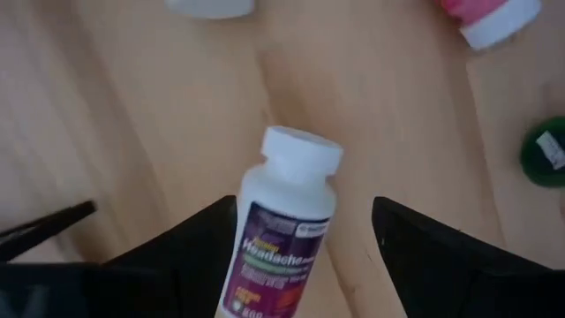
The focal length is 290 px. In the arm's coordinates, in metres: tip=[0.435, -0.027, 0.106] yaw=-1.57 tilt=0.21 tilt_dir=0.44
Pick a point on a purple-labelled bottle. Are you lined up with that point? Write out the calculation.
Purple-labelled bottle: at (284, 230)
Where the gripper would land: (311, 179)
Offset right in the image: about -0.015 m
Offset up in the image: about -0.029 m
Image right, in the arm's axes = (cos(yaw), sin(yaw)) = (cos(-1.57), sin(-1.57)) = (0.001, -1.000)
Image up, in the arm's axes = (-sin(yaw), cos(yaw)) = (1.000, 0.001)
Move = offset right * image right + offset up * image up = -0.015 * (0.001, -1.000) + (-0.029) * (1.000, 0.001) = (-0.029, 0.015) m
New position = tip + move = (0.435, -0.027) + (-0.029, 0.015) = (0.406, -0.012) m
Length of the move = sqrt((-0.029)^2 + 0.015^2) = 0.033 m
Lined up (within 0.02 m)? 0.033 >= 0.02, so no
